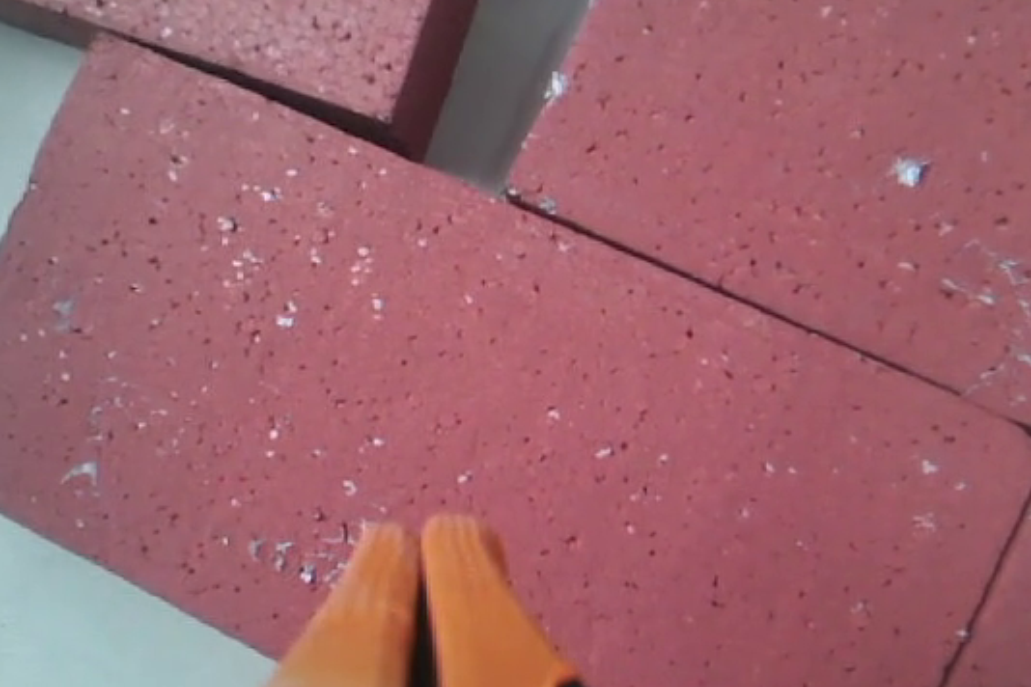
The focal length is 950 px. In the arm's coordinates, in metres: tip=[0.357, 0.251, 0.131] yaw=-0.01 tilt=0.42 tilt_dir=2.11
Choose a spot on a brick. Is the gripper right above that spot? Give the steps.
Brick: pixel (253, 332)
Where the gripper would land: (516, 479)
Gap right in the picture: about -0.063 m
Gap up in the picture: about 0.032 m
Picture right, in the arm's axes = (cos(yaw), sin(yaw)) = (cos(-0.01), sin(-0.01)) = (1.000, -0.010)
Picture up, in the arm's axes = (-sin(yaw), cos(yaw)) = (0.010, 1.000)
Move = gap right * picture right + gap up * picture up = -0.063 * (1.000, -0.010) + 0.032 * (0.010, 1.000) = (-0.063, 0.033) m
Target = tip + move = (0.357, 0.251) + (-0.063, 0.033) = (0.294, 0.284) m
Length of the move = sqrt((-0.063)^2 + 0.033^2) = 0.071 m
Lined up (within 0.02 m)? 0.071 >= 0.02, so no
